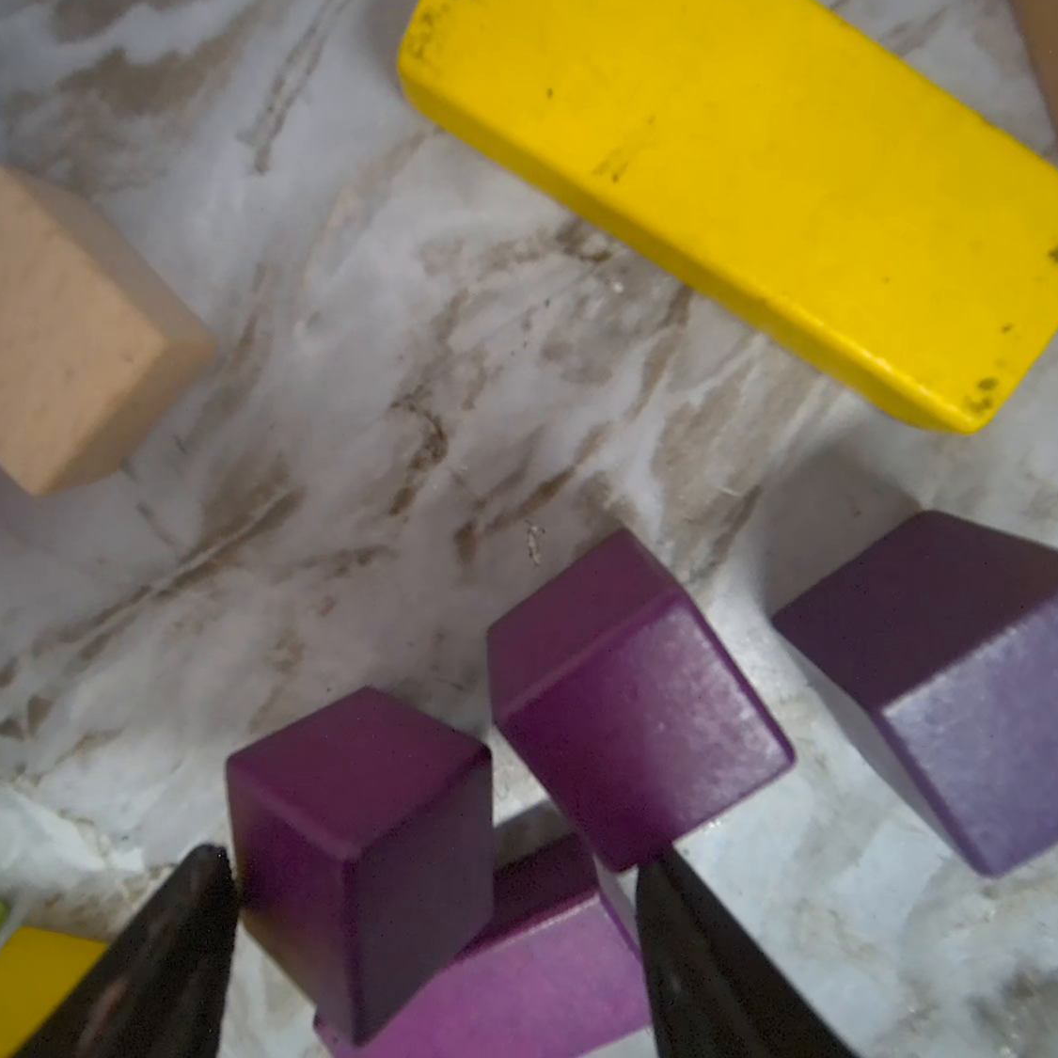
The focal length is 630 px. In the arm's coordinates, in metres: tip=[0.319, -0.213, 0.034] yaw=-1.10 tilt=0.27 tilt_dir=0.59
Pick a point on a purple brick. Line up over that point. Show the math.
Purple brick: pixel (363, 789)
Spot straight below the gripper: (438, 874)
Error right in the picture ≈ -0.009 m
Error up in the picture ≈ 0.018 m
Picture right, in the arm's axes = (cos(yaw), sin(yaw)) = (cos(-1.10), sin(-1.10)) = (0.454, -0.891)
Picture up, in the arm's axes = (-sin(yaw), cos(yaw)) = (0.891, 0.454)
Move = error right * picture right + error up * picture up = -0.009 * (0.454, -0.891) + 0.018 * (0.891, 0.454) = (0.012, 0.016) m
New position = tip + move = (0.319, -0.213) + (0.012, 0.016) = (0.331, -0.197) m
Distance to move = sqrt(0.012^2 + 0.016^2) = 0.02000 m
Lined up already (within 0.02 m)? 0.02000 >= 0.02, so no
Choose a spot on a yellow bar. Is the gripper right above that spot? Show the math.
Yellow bar: pixel (620, 56)
Spot straight below the gripper: (438, 874)
Error right in the picture ≈ 0.023 m
Error up in the picture ≈ 0.104 m
Picture right, in the arm's axes = (cos(yaw), sin(yaw)) = (cos(-1.10), sin(-1.10)) = (0.454, -0.891)
Picture up, in the arm's axes = (-sin(yaw), cos(yaw)) = (0.891, 0.454)
Move = error right * picture right + error up * picture up = 0.023 * (0.454, -0.891) + 0.104 * (0.891, 0.454) = (0.103, 0.027) m
New position = tip + move = (0.319, -0.213) + (0.103, 0.027) = (0.422, -0.186) m
Distance to move = sqrt(0.103^2 + 0.027^2) = 0.106 m
Lined up (within 0.02 m)? 0.106 >= 0.02, so no
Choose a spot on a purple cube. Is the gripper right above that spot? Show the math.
Purple cube: pixel (1008, 711)
Spot straight below the gripper: (438, 874)
Error right in the picture ≈ 0.072 m
Error up in the picture ≈ 0.031 m
Picture right, in the arm's axes = (cos(yaw), sin(yaw)) = (cos(-1.10), sin(-1.10)) = (0.454, -0.891)
Picture up, in the arm's axes = (-sin(yaw), cos(yaw)) = (0.891, 0.454)
Move = error right * picture right + error up * picture up = 0.072 * (0.454, -0.891) + 0.031 * (0.891, 0.454) = (0.060, -0.050) m
New position = tip + move = (0.319, -0.213) + (0.060, -0.050) = (0.379, -0.263) m
Distance to move = sqrt(0.060^2 + (-0.050)^2) = 0.078 m
Lined up (within 0.02 m)? 0.078 >= 0.02, so no
